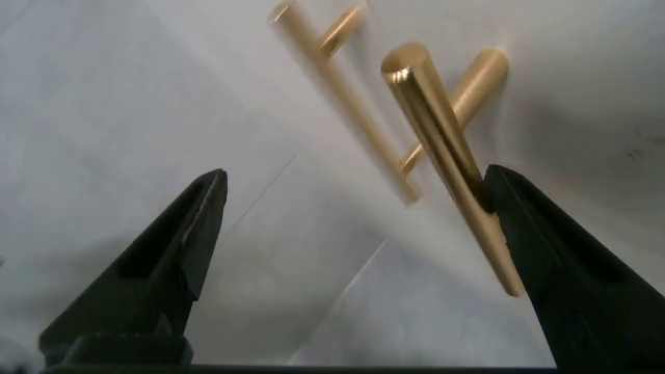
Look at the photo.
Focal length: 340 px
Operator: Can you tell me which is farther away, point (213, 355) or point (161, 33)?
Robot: Point (213, 355).
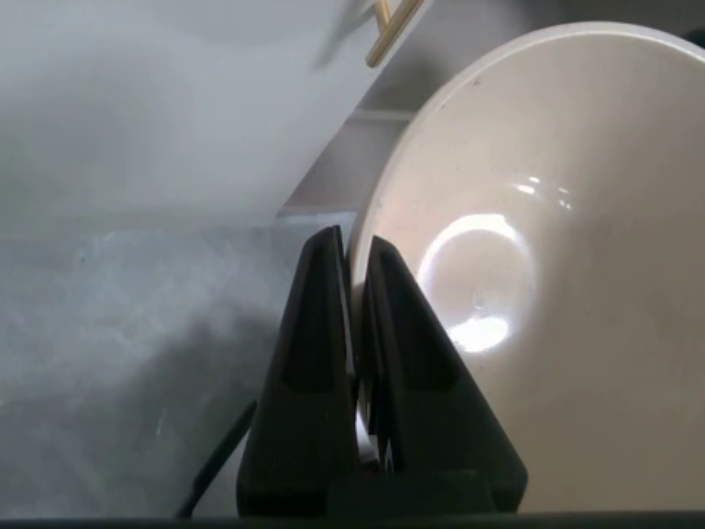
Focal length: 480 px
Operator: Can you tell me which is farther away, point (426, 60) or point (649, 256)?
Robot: Point (426, 60).
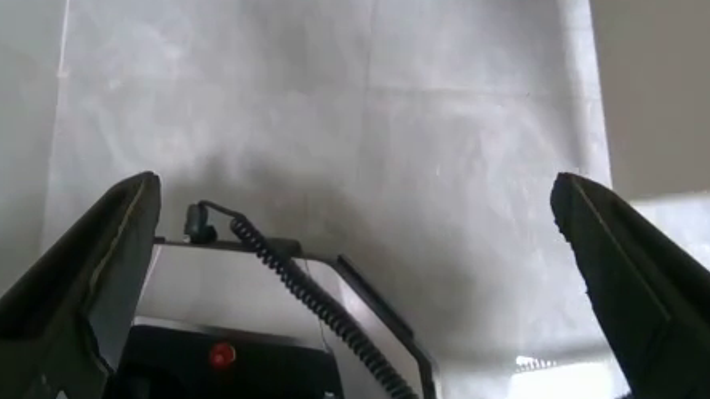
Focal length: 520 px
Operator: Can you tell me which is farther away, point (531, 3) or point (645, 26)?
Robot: Point (531, 3).
